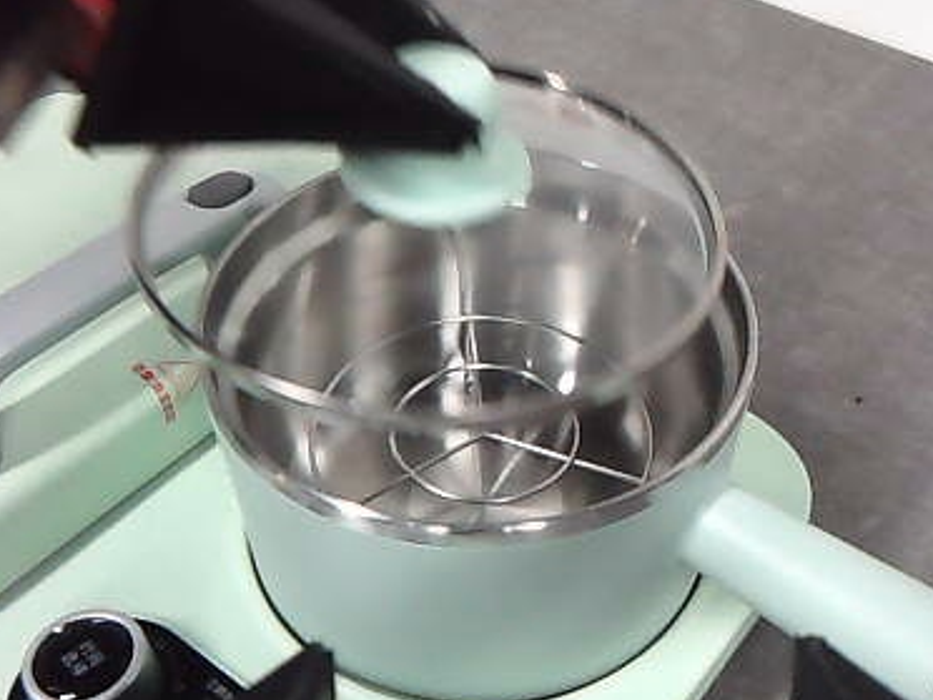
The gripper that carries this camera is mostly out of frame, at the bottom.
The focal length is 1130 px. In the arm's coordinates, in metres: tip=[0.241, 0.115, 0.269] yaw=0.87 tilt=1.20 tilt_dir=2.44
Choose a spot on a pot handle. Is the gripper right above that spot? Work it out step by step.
Pot handle: pixel (806, 580)
Going straight down, the gripper lands: below the picture
Gap right in the picture ≈ 0.064 m
Gap up in the picture ≈ 0.115 m
Picture right, in the arm's axes = (cos(yaw), sin(yaw)) = (cos(0.87), sin(0.87)) = (0.645, 0.764)
Picture up, in the arm's axes = (-sin(yaw), cos(yaw)) = (-0.764, 0.645)
Move = gap right × picture right + gap up × picture up = 0.064 × (0.645, 0.764) + 0.115 × (-0.764, 0.645) = (-0.047, 0.123) m
New position = tip + move = (0.241, 0.115) + (-0.047, 0.123) = (0.194, 0.238) m
Length of the move = √((-0.047)² + 0.123²) = 0.132 m
Lined up (within 0.02 m)? 0.132 ≥ 0.02, so no
